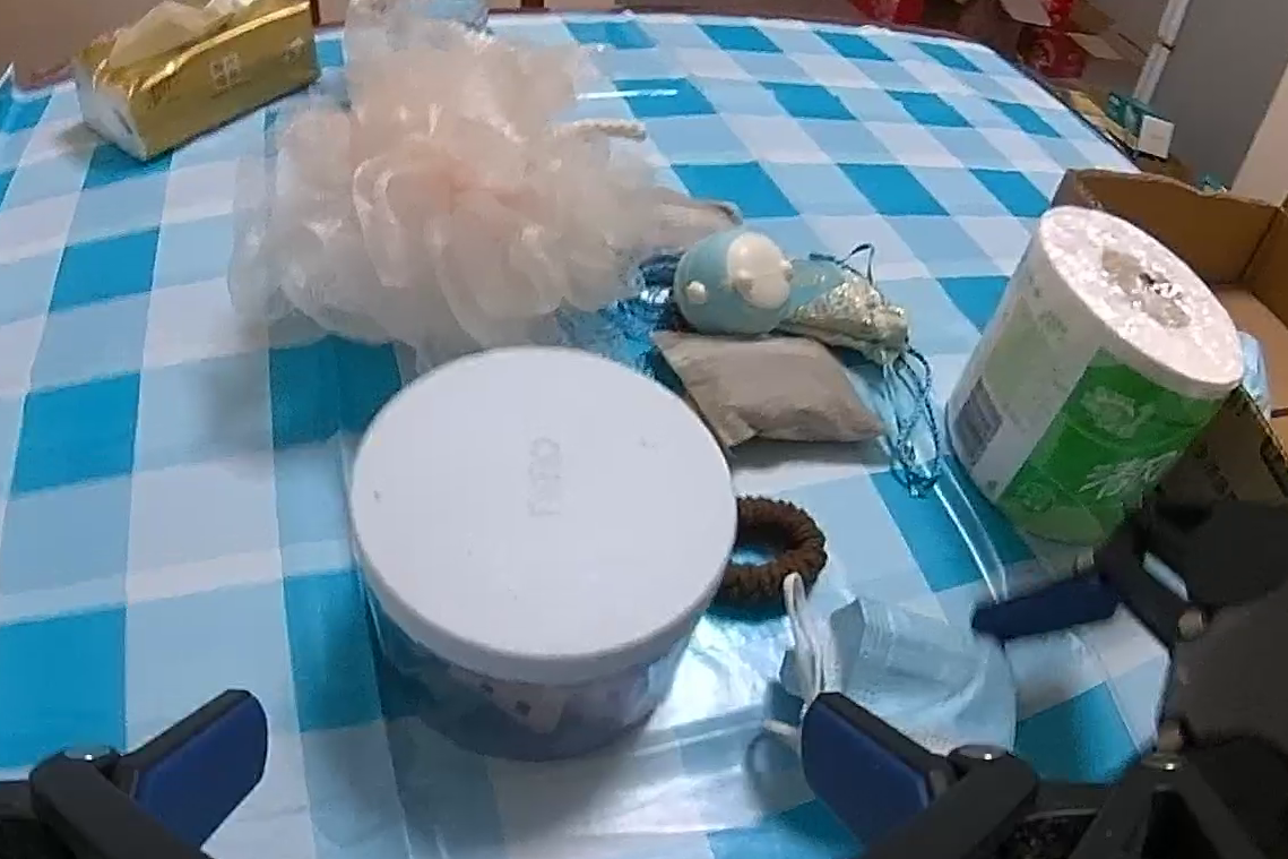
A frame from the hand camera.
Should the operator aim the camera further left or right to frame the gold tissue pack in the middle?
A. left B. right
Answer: A.
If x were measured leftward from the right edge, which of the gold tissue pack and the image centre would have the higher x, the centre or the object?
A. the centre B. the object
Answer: B.
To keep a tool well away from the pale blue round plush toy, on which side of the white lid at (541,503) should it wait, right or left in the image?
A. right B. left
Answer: B.
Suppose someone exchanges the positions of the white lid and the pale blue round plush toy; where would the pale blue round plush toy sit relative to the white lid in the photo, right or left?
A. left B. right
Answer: A.
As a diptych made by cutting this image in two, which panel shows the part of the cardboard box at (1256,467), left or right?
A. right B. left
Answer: A.
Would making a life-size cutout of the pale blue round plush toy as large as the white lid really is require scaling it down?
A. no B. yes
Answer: A.
